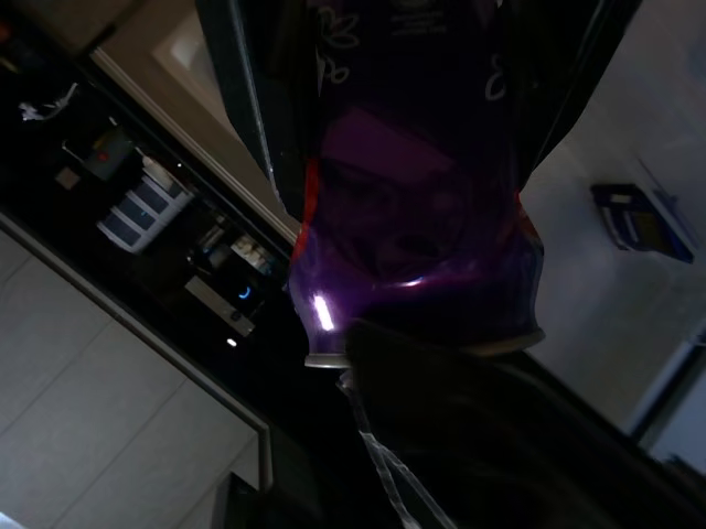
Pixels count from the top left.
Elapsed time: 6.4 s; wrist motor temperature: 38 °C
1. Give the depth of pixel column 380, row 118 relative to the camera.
72 mm
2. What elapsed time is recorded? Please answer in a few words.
6.4 s
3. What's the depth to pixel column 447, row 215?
70 mm
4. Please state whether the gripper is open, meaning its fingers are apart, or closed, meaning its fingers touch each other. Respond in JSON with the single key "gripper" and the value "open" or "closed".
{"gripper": "open"}
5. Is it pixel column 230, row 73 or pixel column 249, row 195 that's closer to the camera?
Pixel column 230, row 73
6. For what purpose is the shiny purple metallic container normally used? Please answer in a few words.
Holding a beverage
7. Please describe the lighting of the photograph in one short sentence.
The photograph is dimly lit, with much of the scene in dark shadow.
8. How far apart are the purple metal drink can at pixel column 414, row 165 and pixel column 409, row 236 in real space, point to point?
12 mm
